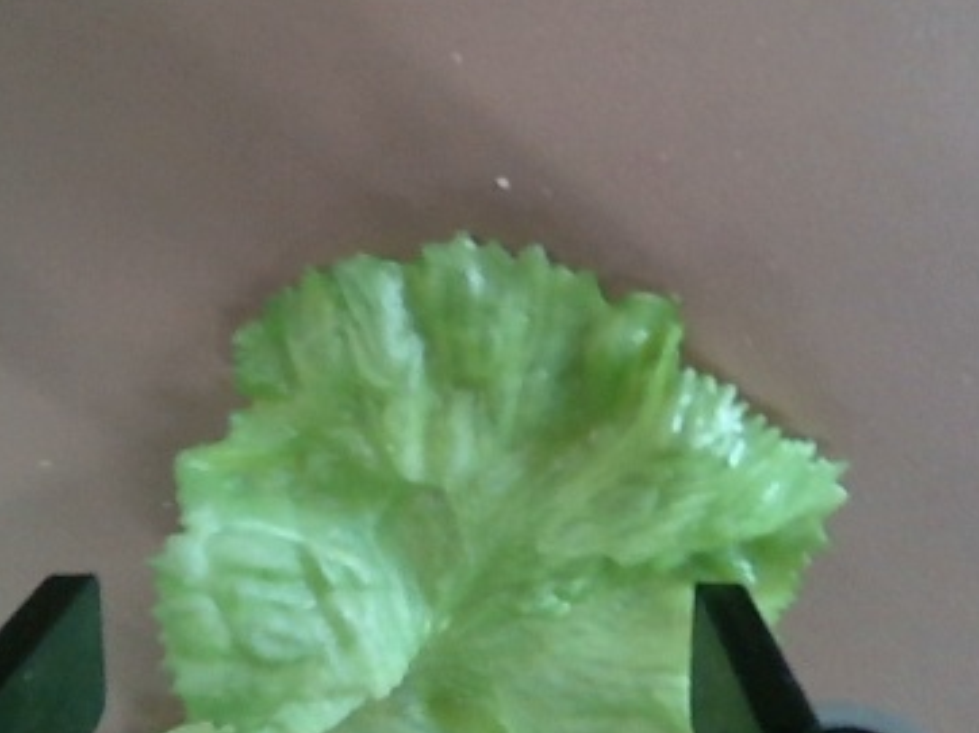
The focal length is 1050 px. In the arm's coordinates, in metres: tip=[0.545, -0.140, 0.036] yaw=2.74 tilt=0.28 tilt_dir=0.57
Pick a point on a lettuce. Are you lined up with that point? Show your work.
Lettuce: pixel (458, 517)
Going straight down, the gripper lands at: (438, 504)
Error right in the picture ≈ 0.003 m
Error up in the picture ≈ -0.003 m
Picture right, in the arm's axes = (cos(yaw), sin(yaw)) = (cos(2.74), sin(2.74)) = (-0.920, 0.391)
Picture up, in the arm's axes = (-sin(yaw), cos(yaw)) = (-0.391, -0.920)
Move = error right · picture right + error up · picture up = 0.003 · (-0.920, 0.391) + (-0.003) · (-0.391, -0.920) = (-0.002, 0.004) m
Target = tip + move = (0.545, -0.140) + (-0.002, 0.004) = (0.543, -0.136) m
Distance to move = √((-0.002)² + 0.004²) = 0.004 m
Lined up (within 0.02 m)? 0.004 < 0.02, so yes
